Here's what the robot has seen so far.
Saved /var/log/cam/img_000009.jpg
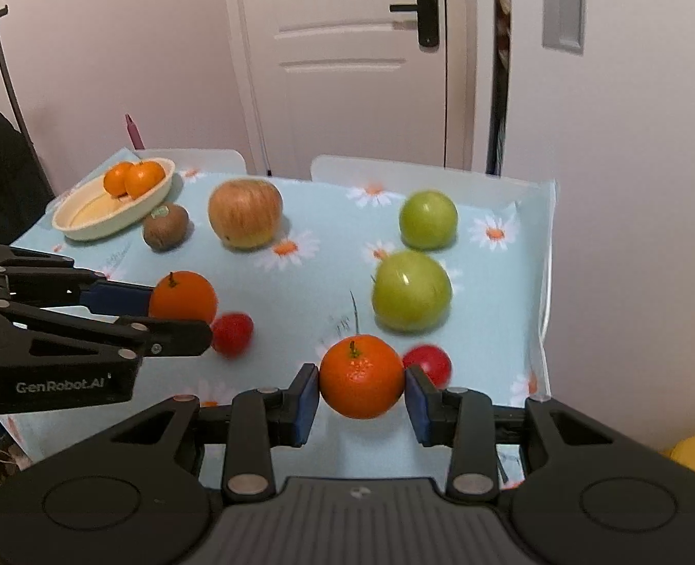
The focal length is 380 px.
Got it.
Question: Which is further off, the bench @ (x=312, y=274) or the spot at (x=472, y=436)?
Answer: The bench @ (x=312, y=274)

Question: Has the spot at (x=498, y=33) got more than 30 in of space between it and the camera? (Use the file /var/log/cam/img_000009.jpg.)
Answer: No

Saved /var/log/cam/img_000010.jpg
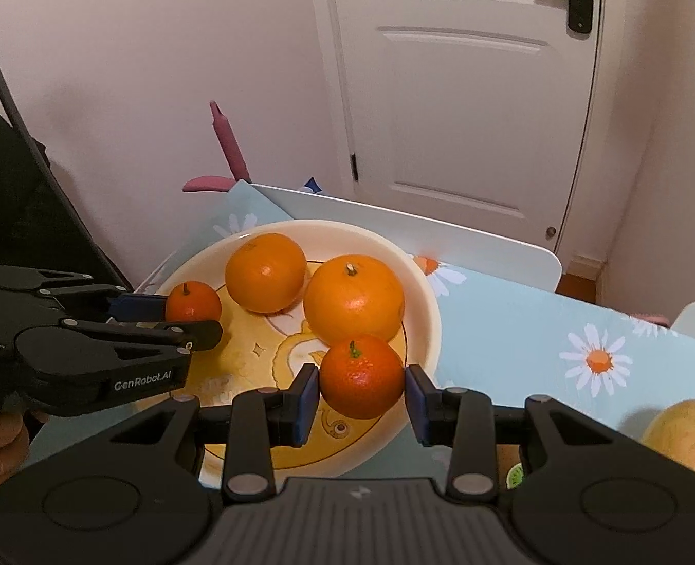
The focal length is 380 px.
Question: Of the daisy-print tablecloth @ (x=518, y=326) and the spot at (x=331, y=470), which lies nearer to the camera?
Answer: The spot at (x=331, y=470)

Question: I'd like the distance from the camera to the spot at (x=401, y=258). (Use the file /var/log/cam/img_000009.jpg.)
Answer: 10.2 in

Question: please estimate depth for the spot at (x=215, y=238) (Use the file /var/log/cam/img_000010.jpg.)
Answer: 11.9 in

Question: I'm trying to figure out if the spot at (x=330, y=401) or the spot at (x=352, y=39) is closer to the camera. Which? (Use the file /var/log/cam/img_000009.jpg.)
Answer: The spot at (x=330, y=401)

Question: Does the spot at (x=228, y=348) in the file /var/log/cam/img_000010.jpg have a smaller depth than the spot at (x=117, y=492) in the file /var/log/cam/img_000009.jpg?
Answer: No

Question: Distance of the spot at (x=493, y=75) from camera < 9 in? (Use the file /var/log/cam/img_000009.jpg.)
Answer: No

